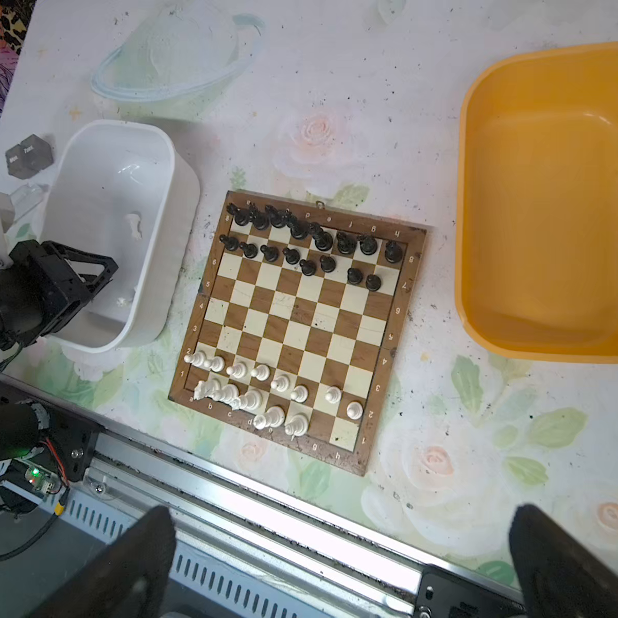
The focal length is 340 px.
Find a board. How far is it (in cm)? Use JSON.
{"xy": [312, 327], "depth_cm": 36.8}
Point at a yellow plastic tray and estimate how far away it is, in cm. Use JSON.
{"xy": [573, 181], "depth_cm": 33.5}
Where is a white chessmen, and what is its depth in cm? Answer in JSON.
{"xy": [295, 428], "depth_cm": 34.2}
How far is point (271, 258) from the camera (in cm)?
38.1
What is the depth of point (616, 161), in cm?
32.6
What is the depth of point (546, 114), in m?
0.344
